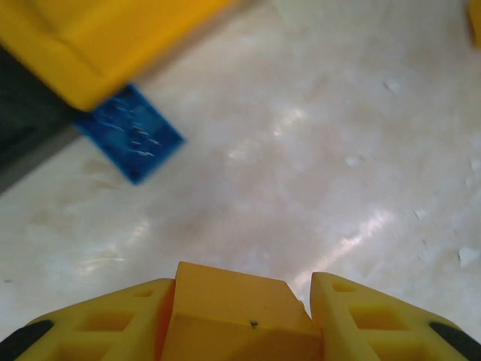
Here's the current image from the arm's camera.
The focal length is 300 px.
Q1. Ignore everything else; how wide is the blue lego at (131, 131)? Reply in plain English.
A1. Something like 3.7 centimeters.

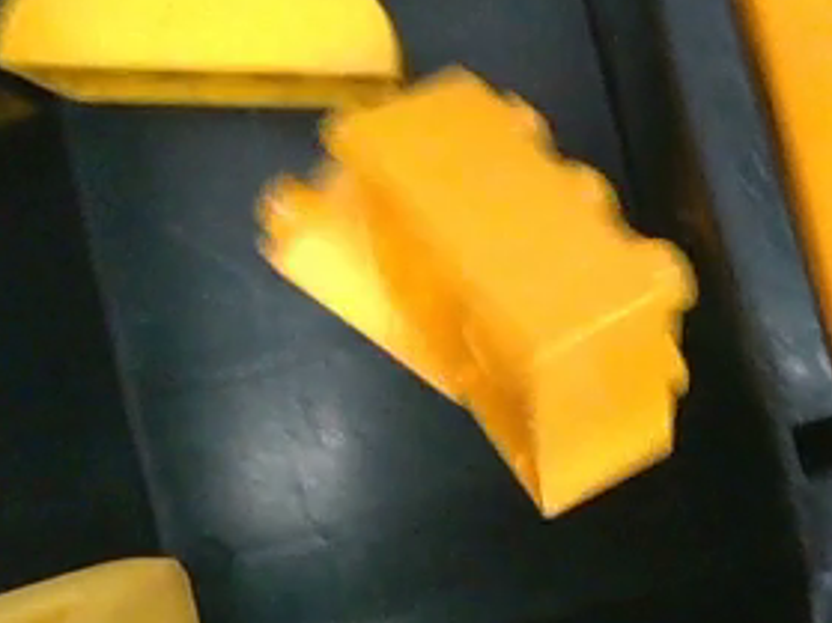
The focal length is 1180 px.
Q2. Ignore everything else; how wide is the yellow-orange lego at (469, 248)? Reply in plain English.
A2. Something like 3.8 centimeters.

